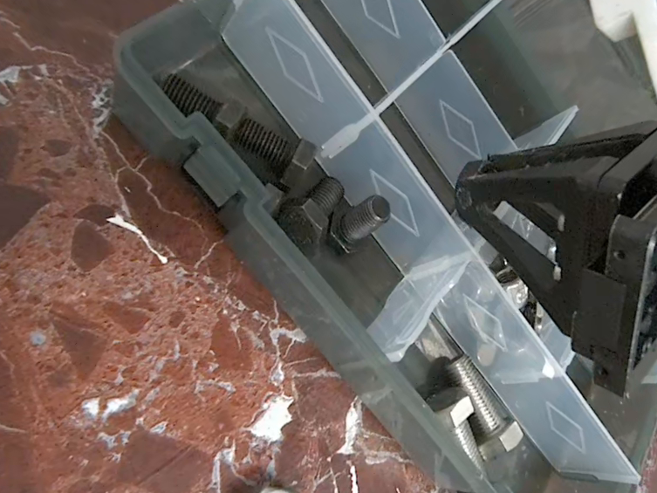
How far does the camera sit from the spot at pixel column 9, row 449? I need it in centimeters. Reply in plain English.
The spot at pixel column 9, row 449 has a depth from the camera of 22.0 cm.

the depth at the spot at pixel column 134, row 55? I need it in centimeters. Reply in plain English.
Measured from the camera, the spot at pixel column 134, row 55 is 22.8 cm away.

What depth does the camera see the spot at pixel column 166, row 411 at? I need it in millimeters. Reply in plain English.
The spot at pixel column 166, row 411 appears at a camera distance of 244 mm.

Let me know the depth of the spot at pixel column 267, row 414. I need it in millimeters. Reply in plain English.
Seen from the camera, the spot at pixel column 267, row 414 lies at a depth of 262 mm.

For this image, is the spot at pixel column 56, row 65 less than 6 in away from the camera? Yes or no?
no

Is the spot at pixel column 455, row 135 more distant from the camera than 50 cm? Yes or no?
no

